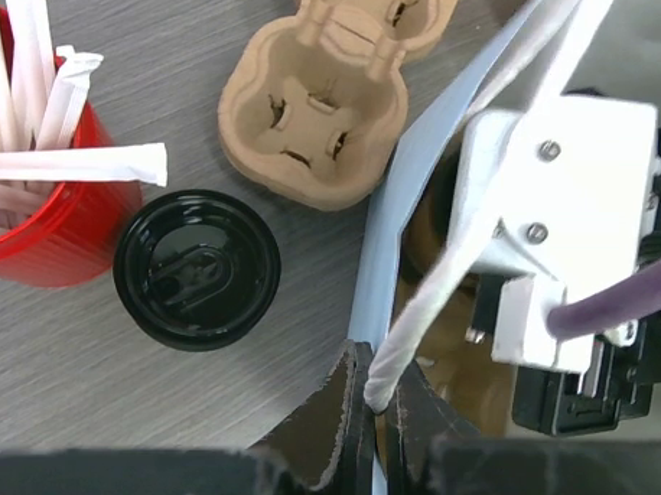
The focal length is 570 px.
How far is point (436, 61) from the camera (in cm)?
43.4
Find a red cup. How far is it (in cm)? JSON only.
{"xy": [62, 246], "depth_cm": 26.2}
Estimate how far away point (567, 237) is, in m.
0.14
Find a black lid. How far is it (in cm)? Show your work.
Pixel: (197, 256)
Edges: (139, 326), (253, 212)
Span in pixels = √((253 - 139)² + (326 - 212)²) = 161 px
True span ≈ 8.8 cm
Depth = focal length × true span / span in pixels = 570 × 8.8 / 161 = 31.2 cm
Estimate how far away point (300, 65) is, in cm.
36.3
